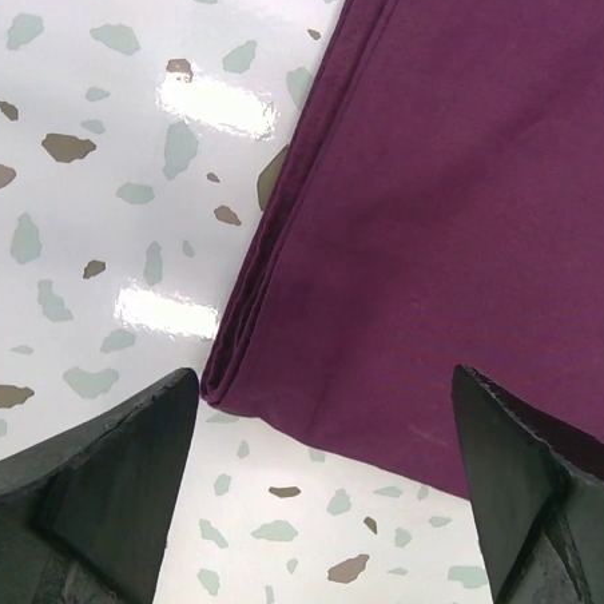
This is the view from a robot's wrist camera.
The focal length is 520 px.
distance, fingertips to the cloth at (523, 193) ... 119 mm
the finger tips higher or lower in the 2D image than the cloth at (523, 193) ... lower
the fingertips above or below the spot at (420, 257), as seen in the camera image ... below
